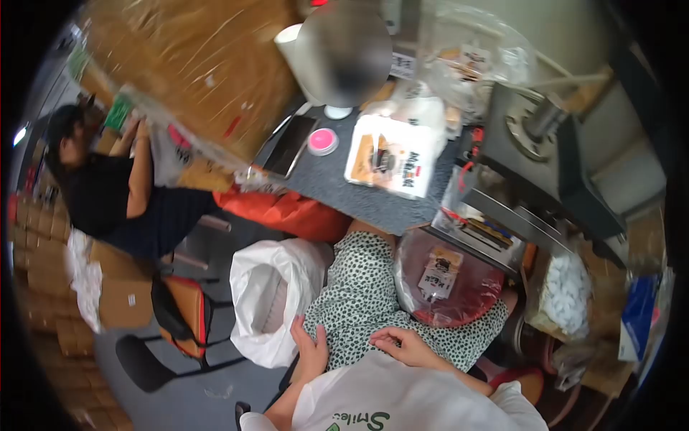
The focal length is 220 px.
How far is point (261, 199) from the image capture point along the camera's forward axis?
0.622 meters

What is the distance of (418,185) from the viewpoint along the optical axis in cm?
39.3

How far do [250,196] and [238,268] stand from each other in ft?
0.745

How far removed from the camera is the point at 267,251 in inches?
23.63

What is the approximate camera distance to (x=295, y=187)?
1.432ft

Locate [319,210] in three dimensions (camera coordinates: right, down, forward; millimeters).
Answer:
(-83, -19, 692)

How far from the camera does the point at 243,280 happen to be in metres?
0.631

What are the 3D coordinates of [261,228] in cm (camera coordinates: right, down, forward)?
(-46.8, 6.9, 116.6)

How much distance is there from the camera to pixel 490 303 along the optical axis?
46.7cm

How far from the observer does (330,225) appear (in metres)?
0.880

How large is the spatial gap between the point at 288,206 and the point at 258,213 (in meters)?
0.097

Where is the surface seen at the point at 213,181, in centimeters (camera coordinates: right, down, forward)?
(-33.2, -8.9, 47.8)

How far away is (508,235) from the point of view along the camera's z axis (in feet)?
1.015

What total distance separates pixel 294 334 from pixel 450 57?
81.9 cm

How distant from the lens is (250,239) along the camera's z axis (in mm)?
1179

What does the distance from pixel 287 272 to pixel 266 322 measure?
353 millimetres
